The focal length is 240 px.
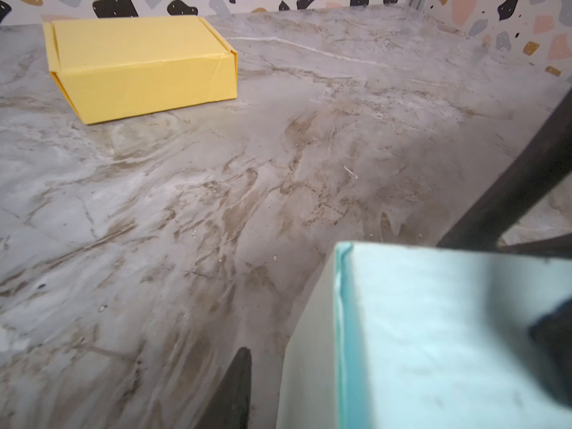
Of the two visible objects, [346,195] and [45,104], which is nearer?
[346,195]

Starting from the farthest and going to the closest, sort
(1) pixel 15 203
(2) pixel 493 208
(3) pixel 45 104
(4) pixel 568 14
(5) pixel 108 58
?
(4) pixel 568 14 > (3) pixel 45 104 > (5) pixel 108 58 > (1) pixel 15 203 > (2) pixel 493 208

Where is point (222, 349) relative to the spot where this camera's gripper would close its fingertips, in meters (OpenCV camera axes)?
(-0.032, 0.013, 0.036)

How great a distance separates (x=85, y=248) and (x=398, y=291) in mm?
182

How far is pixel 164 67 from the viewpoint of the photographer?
8.77 inches

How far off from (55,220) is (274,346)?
16.6 cm

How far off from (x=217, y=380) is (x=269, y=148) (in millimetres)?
178

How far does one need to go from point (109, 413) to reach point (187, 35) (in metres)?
0.297

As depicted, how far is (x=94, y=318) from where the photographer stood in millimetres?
130

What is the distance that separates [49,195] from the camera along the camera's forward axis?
0.572 ft

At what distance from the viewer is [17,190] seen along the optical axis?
0.569 ft

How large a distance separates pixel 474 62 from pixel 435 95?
0.177 meters

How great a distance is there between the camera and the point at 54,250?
0.150 metres

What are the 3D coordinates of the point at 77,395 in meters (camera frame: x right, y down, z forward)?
(-0.099, 0.080, 0.110)

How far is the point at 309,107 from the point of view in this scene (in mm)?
283

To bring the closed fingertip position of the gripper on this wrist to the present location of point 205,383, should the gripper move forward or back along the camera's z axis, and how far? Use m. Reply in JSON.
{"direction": "forward", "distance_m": 0.026}

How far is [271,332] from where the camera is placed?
13.5cm

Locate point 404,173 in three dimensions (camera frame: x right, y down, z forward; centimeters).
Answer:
(11.3, -3.5, 23.2)

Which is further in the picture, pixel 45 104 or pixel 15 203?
pixel 45 104

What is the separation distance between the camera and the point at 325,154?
235 mm

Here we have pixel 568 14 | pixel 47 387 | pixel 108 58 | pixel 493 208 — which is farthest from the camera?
pixel 568 14

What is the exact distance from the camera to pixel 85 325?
127 mm

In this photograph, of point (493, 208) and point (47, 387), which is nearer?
point (493, 208)

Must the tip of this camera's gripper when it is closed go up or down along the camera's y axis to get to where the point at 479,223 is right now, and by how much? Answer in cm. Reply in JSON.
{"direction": "up", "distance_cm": 5.2}

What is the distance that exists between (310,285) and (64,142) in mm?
234

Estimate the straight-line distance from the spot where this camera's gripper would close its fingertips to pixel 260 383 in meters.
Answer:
0.041

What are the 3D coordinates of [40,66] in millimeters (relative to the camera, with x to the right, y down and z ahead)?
(-273, -154, 273)
